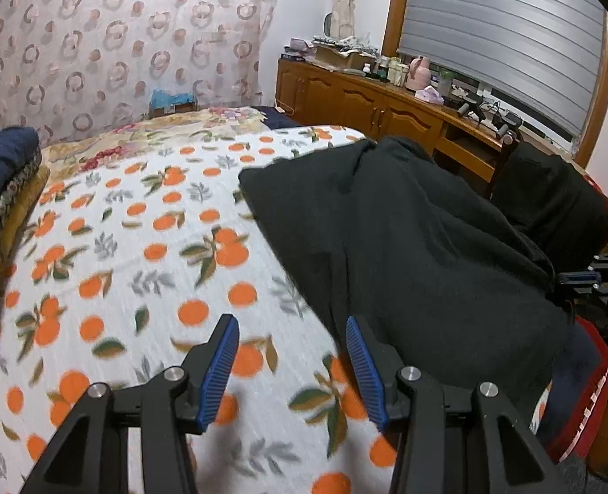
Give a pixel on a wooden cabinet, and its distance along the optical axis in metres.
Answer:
[364, 106], 1.403 metres

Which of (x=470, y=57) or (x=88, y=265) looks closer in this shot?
(x=88, y=265)

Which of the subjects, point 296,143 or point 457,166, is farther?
point 457,166

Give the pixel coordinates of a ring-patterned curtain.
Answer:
(119,44)

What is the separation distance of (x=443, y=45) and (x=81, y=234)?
6.465 ft

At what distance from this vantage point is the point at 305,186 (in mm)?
246

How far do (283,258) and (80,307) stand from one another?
16.5 cm

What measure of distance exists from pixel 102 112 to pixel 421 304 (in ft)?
7.034

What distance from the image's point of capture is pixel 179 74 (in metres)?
1.533

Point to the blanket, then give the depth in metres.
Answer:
(400,251), 0.180 metres

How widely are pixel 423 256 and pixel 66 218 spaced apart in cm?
34.0

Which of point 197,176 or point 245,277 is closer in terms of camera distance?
point 245,277

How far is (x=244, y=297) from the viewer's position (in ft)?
0.603

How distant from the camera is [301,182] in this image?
25.2 centimetres

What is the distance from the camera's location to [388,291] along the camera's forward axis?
0.165 meters

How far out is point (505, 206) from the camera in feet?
2.006

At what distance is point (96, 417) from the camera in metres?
0.046

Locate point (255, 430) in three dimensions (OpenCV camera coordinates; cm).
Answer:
(-2.6, 9.9, 12.1)

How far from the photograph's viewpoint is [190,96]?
5.302 feet

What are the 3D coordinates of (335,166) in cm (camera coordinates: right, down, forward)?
(3.2, -8.1, 26.6)
